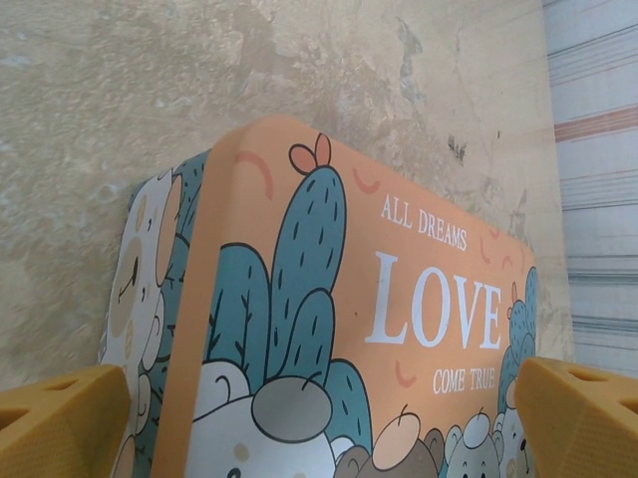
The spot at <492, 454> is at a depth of 15.5 centimeters.
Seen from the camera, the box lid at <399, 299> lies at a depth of 11.6 centimeters.
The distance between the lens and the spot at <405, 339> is 11.7 centimeters.
